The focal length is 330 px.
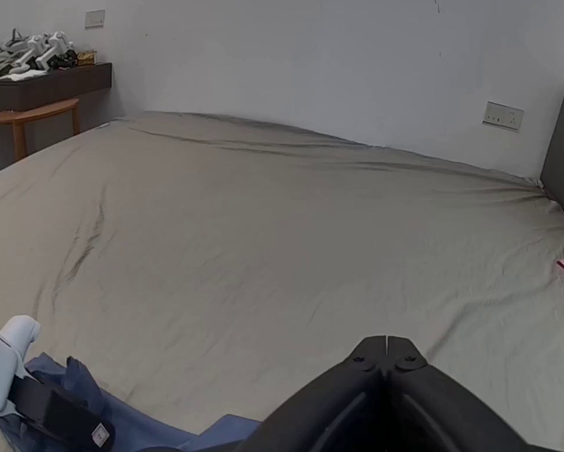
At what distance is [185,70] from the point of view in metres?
1.48

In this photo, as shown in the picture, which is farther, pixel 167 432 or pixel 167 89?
pixel 167 89

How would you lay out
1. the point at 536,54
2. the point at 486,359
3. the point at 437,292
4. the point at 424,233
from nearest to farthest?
the point at 486,359 → the point at 437,292 → the point at 424,233 → the point at 536,54

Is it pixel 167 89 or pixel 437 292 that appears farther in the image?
pixel 167 89

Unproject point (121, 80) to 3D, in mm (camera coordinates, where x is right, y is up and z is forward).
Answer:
(-937, 741, 1626)

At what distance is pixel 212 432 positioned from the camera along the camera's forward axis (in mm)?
350

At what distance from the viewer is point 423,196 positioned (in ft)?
3.07

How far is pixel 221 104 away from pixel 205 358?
1.30 metres

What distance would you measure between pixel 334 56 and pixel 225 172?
0.69 metres

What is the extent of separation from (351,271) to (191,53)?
133.7 centimetres

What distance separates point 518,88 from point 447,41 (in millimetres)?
369

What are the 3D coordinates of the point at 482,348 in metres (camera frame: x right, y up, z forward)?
(0.304, -0.206, 0.438)

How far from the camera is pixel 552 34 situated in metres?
0.87

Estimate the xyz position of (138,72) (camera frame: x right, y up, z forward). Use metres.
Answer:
(-0.811, 0.757, 1.571)

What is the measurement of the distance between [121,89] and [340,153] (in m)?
1.30

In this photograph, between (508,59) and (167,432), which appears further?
(508,59)

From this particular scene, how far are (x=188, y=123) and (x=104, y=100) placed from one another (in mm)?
756

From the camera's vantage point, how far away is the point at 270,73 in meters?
1.37

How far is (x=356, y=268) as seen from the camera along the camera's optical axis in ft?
2.08

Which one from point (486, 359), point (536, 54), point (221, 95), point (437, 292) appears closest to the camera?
point (486, 359)

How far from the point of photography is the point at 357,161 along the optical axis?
1.16 m

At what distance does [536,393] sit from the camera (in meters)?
0.35

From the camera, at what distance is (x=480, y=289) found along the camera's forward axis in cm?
56.7
